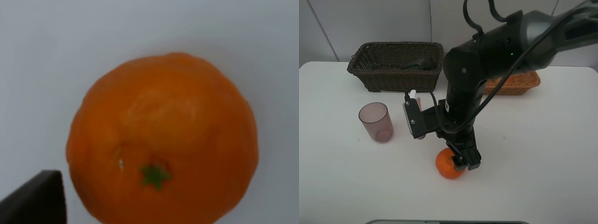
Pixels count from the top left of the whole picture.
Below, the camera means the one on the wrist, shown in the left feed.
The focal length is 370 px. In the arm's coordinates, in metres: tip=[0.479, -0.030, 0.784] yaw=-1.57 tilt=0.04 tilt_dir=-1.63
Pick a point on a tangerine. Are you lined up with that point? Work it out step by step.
Tangerine: pixel (162, 147)
Where the gripper would land: (197, 187)
Offset right in the picture ≈ -0.011 m
Offset up in the picture ≈ 0.017 m
Picture right, in the arm's axes = (cos(yaw), sin(yaw)) = (cos(-1.57), sin(-1.57)) = (0.001, -1.000)
Picture up, in the arm's axes = (-sin(yaw), cos(yaw)) = (1.000, 0.001)
Move = offset right · picture right + offset up · picture up = -0.011 · (0.001, -1.000) + 0.017 · (1.000, 0.001) = (0.017, 0.011) m
Goal = tip + move = (0.479, -0.030) + (0.017, 0.011) = (0.496, -0.019) m
Length of the move = √(0.017² + 0.011²) = 0.02025 m
Lined up (within 0.02 m)? 0.02025 ≥ 0.02, so no
